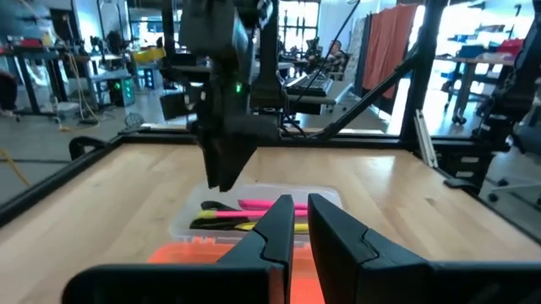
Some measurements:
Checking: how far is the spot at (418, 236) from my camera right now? Measured from the camera, the spot at (418, 236) is 389 millimetres away.
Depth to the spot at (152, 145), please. The depth of the spot at (152, 145) is 692 millimetres.
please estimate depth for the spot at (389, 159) The spot at (389, 159) is at a depth of 664 millimetres.
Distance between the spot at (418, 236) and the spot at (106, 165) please Straight-line distance, the spot at (418, 236) to the spot at (106, 165): 596 millimetres.
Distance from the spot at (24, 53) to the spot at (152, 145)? The Euclidean distance from the spot at (152, 145) to the spot at (24, 53) measures 3997 millimetres.
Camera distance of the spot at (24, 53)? From where the picture was taken, the spot at (24, 53) is about 3332 millimetres away.
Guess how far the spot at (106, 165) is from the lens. From the lens, the spot at (106, 165) is about 573 millimetres away.
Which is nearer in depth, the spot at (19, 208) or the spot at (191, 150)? Of the spot at (19, 208) and the spot at (191, 150), the camera is closer to the spot at (19, 208).
